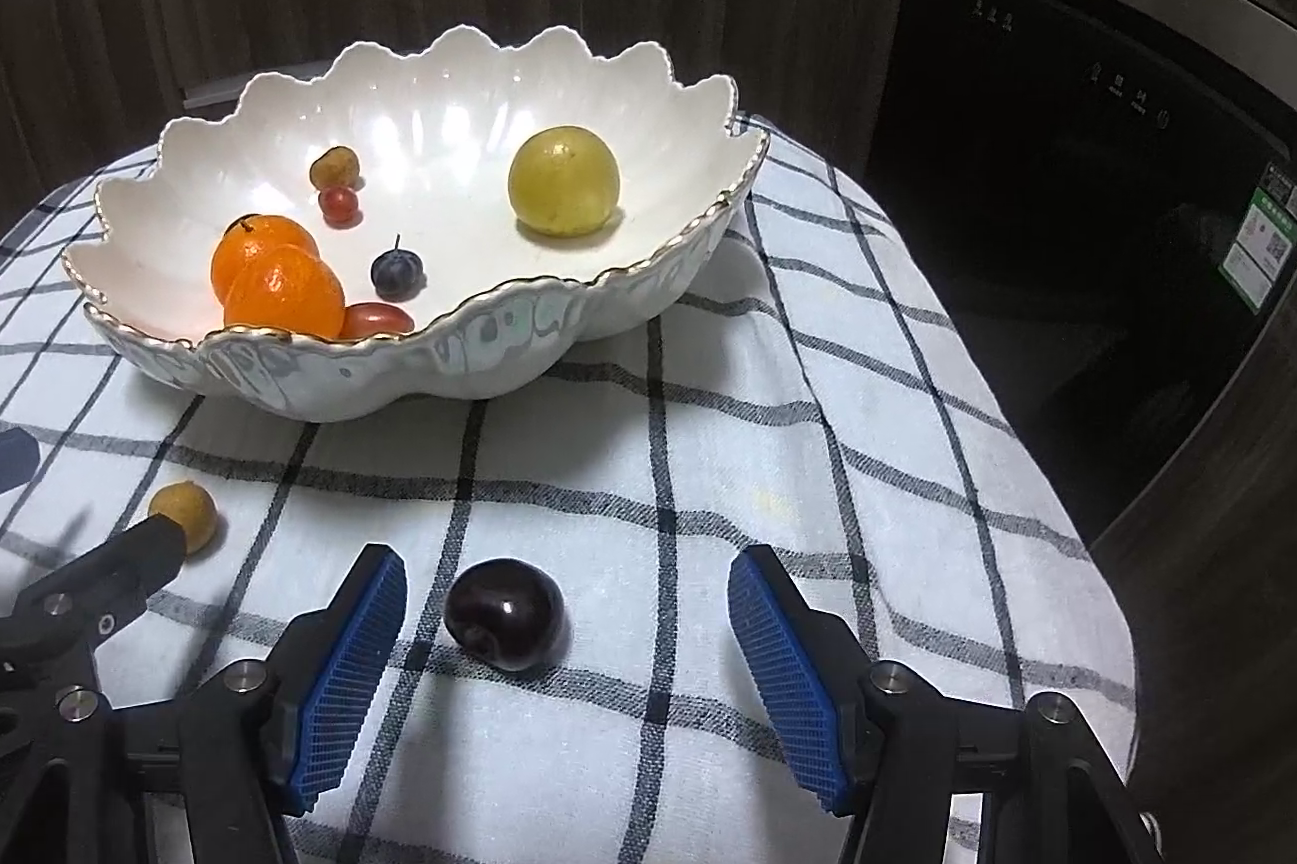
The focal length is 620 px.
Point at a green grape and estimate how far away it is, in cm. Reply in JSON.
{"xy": [560, 174], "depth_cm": 23.9}
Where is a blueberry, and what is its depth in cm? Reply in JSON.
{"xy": [399, 273], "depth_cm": 23.1}
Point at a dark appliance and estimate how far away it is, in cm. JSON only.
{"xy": [1066, 160], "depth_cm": 36.1}
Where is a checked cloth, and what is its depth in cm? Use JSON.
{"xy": [605, 828], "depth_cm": 11.1}
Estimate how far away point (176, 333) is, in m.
0.204
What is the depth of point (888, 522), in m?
0.159
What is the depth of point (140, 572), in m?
0.116
